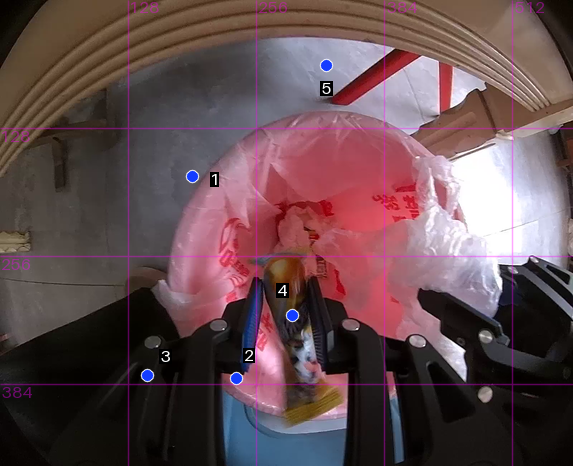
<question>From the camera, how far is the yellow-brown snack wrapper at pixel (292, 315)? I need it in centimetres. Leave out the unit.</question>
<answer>10.8</answer>
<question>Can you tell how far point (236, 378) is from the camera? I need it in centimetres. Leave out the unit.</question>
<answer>14.5</answer>
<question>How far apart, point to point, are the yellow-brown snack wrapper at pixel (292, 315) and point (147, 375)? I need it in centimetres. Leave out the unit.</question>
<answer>7.7</answer>
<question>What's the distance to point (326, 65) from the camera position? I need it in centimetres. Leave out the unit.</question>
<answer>43.1</answer>
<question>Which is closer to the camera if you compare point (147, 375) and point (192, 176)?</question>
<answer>point (147, 375)</answer>
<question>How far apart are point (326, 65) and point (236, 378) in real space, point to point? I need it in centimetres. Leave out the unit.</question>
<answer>61.9</answer>
